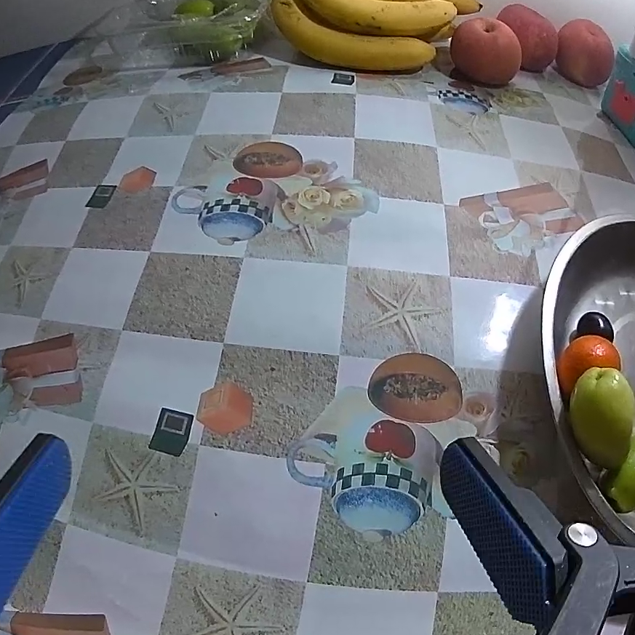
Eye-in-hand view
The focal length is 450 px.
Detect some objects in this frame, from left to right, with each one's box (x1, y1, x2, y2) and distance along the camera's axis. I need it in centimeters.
red apple: [450, 17, 522, 86], 32.8 cm
red apple: [498, 4, 558, 73], 33.6 cm
red apple: [556, 18, 615, 88], 32.8 cm
black olive: [575, 311, 614, 342], 21.4 cm

